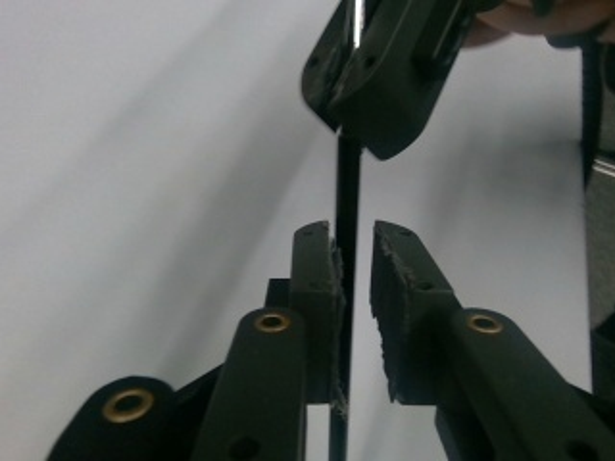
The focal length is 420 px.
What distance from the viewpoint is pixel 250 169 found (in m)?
0.240

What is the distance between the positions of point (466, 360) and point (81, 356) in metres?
0.171

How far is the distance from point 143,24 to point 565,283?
322 mm

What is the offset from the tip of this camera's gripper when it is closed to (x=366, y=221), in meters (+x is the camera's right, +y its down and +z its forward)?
(0.021, -0.012, 0.116)

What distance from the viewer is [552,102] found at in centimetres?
30.1

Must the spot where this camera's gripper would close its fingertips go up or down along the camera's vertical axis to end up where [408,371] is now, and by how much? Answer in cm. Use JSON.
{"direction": "down", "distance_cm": 1.8}

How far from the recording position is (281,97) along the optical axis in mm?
275

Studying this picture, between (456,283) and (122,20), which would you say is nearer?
(456,283)

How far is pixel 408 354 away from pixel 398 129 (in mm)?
50

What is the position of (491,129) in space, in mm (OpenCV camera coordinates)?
(124, -68, 280)

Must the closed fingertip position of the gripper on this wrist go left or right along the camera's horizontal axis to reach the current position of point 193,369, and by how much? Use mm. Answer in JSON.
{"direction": "left", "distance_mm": 61}

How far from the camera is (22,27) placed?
0.934 ft

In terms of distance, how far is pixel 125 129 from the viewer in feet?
0.810

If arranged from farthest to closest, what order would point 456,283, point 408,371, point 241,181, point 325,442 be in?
point 241,181 → point 456,283 → point 325,442 → point 408,371

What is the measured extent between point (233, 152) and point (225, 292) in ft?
0.291

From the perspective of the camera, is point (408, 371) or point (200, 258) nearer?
point (408, 371)

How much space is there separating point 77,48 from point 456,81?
0.864 ft

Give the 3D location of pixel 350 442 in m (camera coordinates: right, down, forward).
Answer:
(0.018, 0.088, 0.171)

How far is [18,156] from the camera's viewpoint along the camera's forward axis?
9.02 inches

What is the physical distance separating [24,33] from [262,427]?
33.6cm

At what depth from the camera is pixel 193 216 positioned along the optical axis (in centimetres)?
22.1

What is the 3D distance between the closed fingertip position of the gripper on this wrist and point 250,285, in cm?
10.0

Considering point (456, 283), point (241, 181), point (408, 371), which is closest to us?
point (408, 371)

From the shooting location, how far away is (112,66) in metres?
0.274

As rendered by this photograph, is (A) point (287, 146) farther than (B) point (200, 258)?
Yes

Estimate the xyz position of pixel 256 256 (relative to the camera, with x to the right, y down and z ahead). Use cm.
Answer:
(-2.6, 1.3, 21.2)

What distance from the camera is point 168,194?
0.226 m
